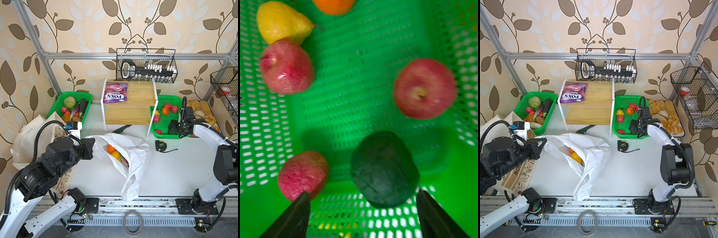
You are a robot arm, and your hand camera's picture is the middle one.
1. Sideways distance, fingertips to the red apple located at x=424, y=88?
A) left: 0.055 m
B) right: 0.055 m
B
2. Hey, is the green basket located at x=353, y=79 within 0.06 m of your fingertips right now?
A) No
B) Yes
A
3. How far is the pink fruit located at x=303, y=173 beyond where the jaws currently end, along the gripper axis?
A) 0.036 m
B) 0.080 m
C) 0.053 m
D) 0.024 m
C
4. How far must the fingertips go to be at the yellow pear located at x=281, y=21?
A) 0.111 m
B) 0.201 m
B
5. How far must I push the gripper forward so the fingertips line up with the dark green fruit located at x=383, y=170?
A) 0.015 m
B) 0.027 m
B
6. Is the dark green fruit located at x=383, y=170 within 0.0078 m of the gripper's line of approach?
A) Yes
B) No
B
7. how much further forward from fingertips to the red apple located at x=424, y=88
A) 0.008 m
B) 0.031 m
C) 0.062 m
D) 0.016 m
C
